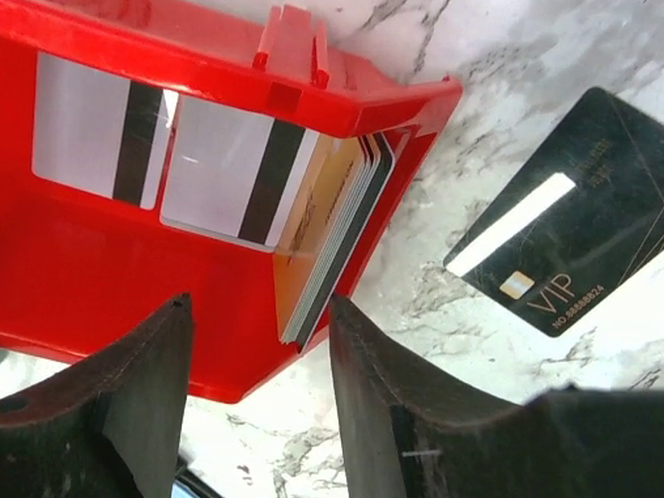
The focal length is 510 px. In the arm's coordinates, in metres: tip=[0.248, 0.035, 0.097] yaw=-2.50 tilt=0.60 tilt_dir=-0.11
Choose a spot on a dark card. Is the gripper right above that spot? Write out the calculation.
Dark card: at (596, 203)
Spot straight below the gripper: (357, 202)
Error right in the picture ≈ 0.086 m
Error up in the picture ≈ 0.015 m
Picture right, in the arm's axes = (cos(yaw), sin(yaw)) = (cos(-2.50), sin(-2.50)) = (-0.801, -0.598)
Picture up, in the arm's axes = (-sin(yaw), cos(yaw)) = (0.598, -0.801)
Move = error right × picture right + error up × picture up = 0.086 × (-0.801, -0.598) + 0.015 × (0.598, -0.801) = (-0.060, -0.063) m
Target = tip + move = (0.248, 0.035) + (-0.060, -0.063) = (0.188, -0.028) m
Length of the move = √((-0.060)² + (-0.063)²) = 0.087 m
Lined up (within 0.02 m)? 0.087 ≥ 0.02, so no
